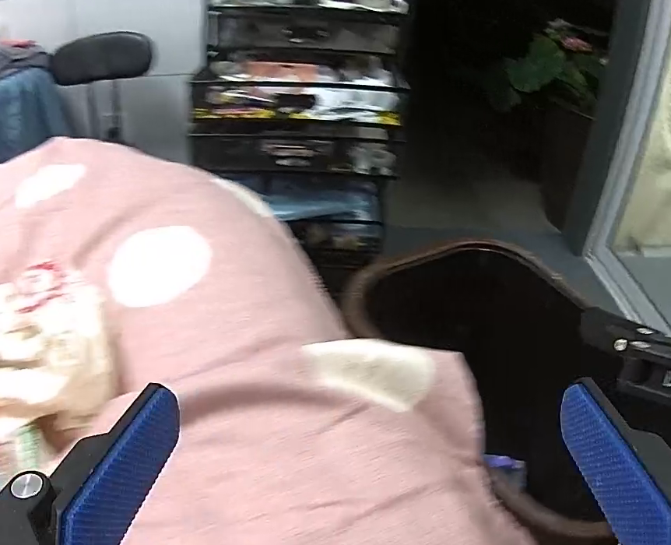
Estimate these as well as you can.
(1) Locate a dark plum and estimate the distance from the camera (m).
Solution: dark plum not visible
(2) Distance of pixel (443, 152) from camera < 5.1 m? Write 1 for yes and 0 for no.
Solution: 1
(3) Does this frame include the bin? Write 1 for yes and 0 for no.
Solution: 1
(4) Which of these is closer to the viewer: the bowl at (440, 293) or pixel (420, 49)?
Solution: not in the image
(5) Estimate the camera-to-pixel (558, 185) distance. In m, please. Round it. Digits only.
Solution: 1.9
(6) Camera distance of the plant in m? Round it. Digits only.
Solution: 1.7
